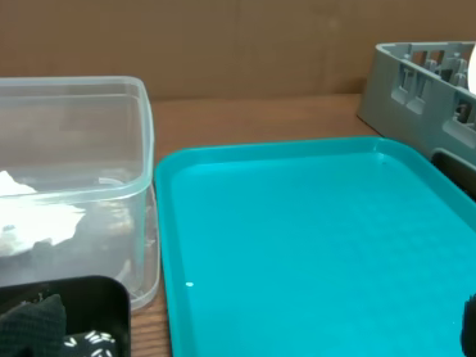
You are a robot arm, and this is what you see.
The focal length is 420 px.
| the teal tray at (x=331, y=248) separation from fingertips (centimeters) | 27.5 |
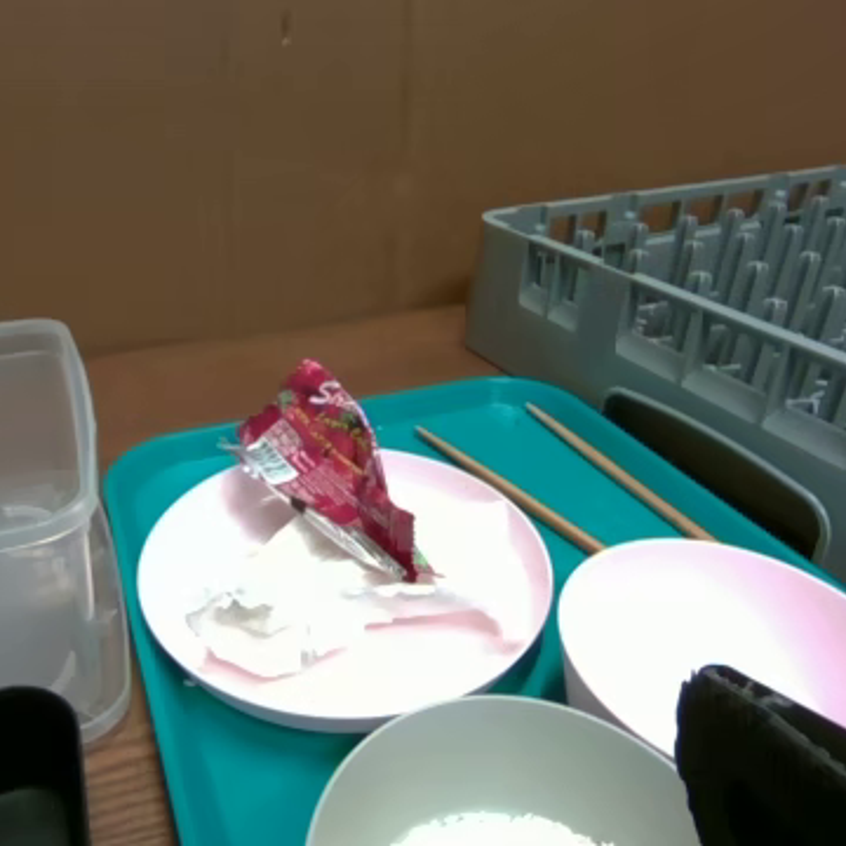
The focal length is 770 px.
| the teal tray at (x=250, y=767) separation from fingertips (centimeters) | 20.9 |
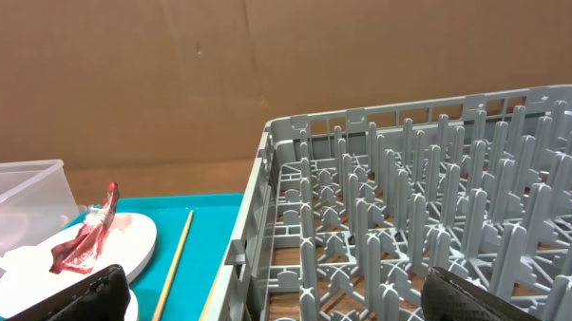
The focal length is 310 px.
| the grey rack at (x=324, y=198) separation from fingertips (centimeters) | 34.9 |
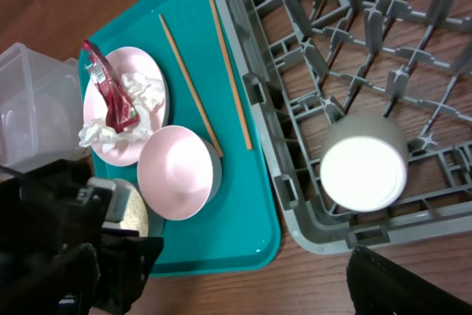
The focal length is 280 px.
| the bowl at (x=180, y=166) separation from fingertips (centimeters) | 31.6 |
